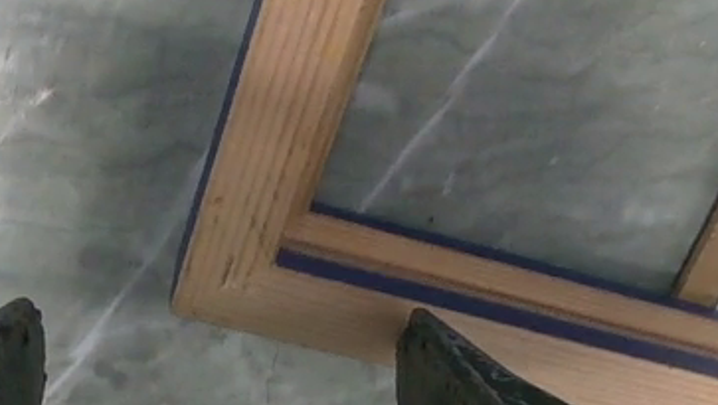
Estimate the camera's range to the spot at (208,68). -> ~5.8 in
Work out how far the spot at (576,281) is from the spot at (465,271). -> ~0.9 in
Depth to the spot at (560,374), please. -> ~6.8 in
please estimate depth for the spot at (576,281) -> ~7.0 in
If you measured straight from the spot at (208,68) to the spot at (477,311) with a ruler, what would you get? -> ~2.7 in
